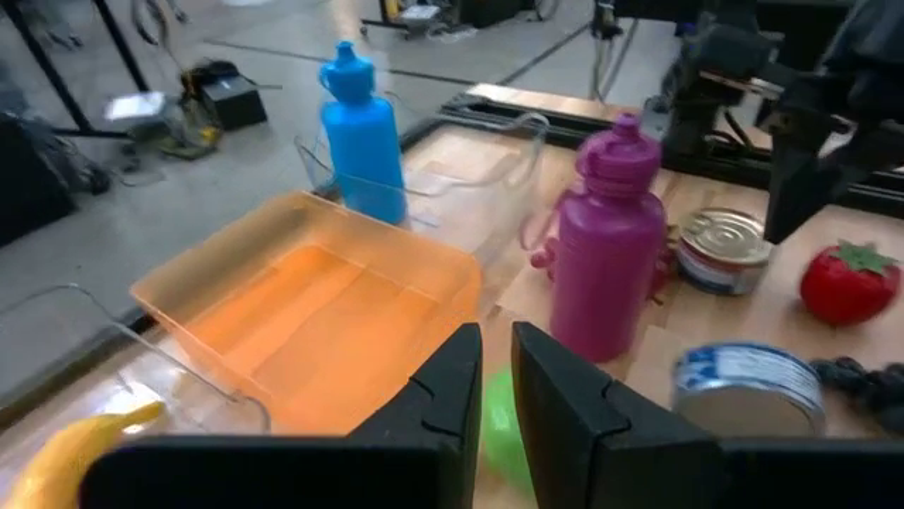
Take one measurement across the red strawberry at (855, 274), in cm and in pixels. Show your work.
Real size ≈ 7.0 cm
Edge pixels: (820, 320), (875, 250)
Size in pixels = √((875 - 820)² + (320 - 250)²) = 89 px
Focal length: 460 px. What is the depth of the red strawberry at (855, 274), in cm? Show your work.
Depth = focal length · real size / size in pixels = 460 · 7.0 / 89 = 36.2 cm
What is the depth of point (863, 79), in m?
0.245
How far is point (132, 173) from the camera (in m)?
2.570
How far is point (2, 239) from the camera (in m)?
2.115
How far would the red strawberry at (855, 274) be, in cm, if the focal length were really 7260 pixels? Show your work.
Depth = focal length · real size / size in pixels = 7260 · 7.0 / 89 = 571.0 cm
